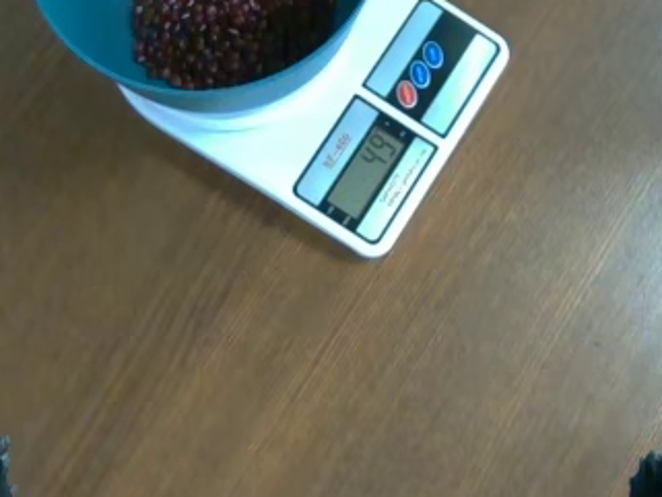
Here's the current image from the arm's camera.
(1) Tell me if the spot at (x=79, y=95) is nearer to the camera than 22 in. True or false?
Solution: True.
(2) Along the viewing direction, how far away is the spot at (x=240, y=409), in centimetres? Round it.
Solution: The distance between the lens and the spot at (x=240, y=409) is 36 cm.
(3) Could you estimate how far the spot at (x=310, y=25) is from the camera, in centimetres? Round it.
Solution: The depth of the spot at (x=310, y=25) is 37 cm.
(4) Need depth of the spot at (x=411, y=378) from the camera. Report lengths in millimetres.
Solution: From the lens, the spot at (x=411, y=378) is about 367 mm away.
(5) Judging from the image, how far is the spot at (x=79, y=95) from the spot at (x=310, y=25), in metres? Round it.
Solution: Going straight from the spot at (x=79, y=95) to the spot at (x=310, y=25) covers 0.15 m.
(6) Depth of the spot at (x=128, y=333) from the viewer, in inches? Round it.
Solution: Along the camera's viewing axis, the spot at (x=128, y=333) is 15 in out.
